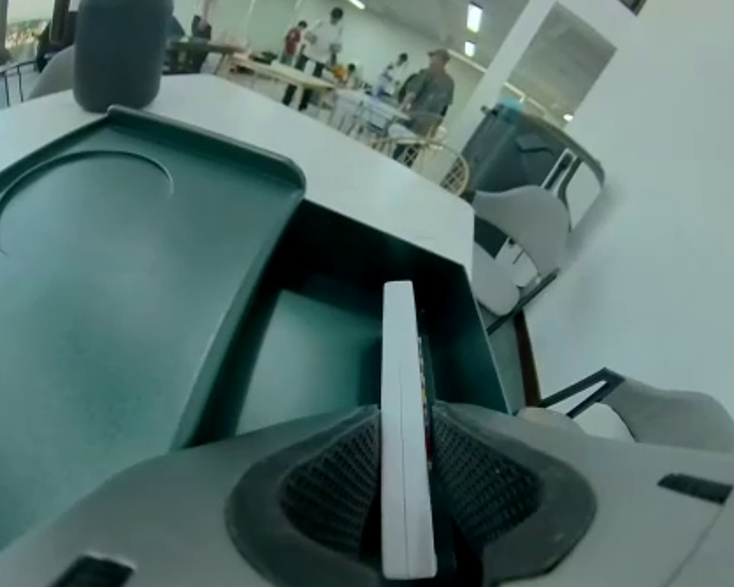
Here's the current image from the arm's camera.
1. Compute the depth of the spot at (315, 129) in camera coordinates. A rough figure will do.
Around 48 cm.
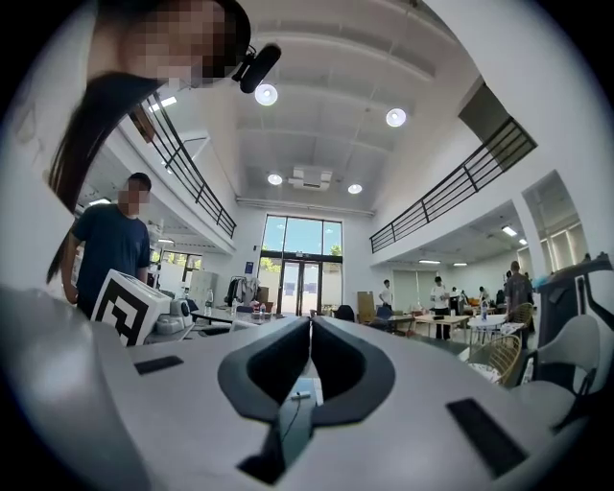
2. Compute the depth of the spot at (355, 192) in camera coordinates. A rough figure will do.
Around 536 cm.
